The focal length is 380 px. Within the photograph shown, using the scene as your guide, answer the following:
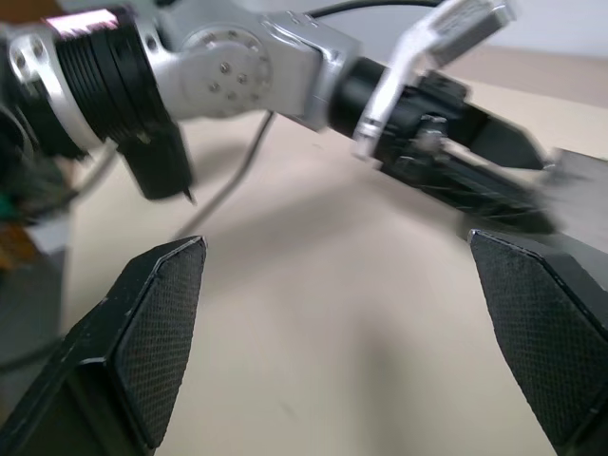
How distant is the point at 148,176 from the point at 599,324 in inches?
15.38

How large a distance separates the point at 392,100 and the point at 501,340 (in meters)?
0.156

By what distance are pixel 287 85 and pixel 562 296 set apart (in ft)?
0.624

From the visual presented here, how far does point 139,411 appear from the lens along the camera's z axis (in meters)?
0.062

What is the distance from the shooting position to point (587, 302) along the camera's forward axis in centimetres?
6.3

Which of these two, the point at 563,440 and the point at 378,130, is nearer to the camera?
the point at 563,440

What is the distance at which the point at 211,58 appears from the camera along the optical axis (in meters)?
0.197

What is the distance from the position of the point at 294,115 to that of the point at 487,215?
13.3 cm

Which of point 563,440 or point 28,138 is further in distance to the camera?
point 28,138

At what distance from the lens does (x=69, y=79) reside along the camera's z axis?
0.190m

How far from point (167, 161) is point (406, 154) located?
25.8 centimetres

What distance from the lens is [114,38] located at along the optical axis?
19.2 cm

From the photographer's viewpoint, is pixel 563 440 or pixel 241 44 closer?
pixel 563 440

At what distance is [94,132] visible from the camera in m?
0.207

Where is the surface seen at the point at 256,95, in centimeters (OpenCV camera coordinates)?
(-2.5, -7.8, 22.0)

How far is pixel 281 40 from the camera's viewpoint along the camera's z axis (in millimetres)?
204

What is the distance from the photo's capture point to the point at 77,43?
19.0 centimetres

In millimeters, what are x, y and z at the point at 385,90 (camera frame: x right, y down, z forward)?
(48, -77, 210)

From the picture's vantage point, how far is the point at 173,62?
195 millimetres

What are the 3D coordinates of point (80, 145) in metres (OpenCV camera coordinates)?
(-0.124, -0.046, 0.210)

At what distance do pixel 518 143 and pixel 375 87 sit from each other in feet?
0.316
